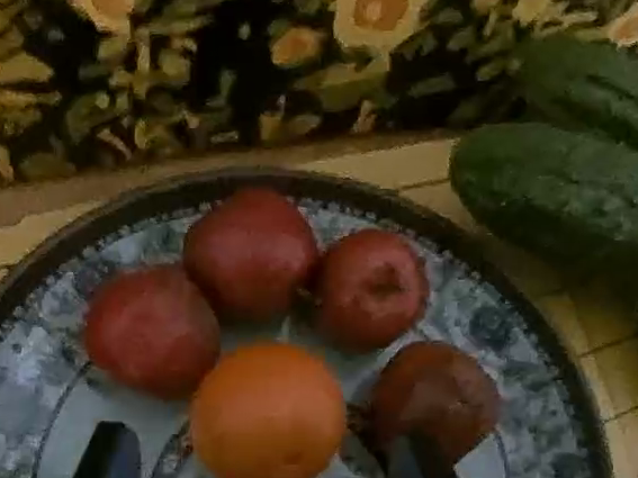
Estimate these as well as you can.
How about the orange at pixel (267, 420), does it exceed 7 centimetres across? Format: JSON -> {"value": false}
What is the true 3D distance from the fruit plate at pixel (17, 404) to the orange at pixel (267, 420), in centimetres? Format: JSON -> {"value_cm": 6.2}
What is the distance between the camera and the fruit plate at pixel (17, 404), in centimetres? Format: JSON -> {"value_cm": 15.8}
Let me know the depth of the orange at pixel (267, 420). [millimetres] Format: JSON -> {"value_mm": 144}
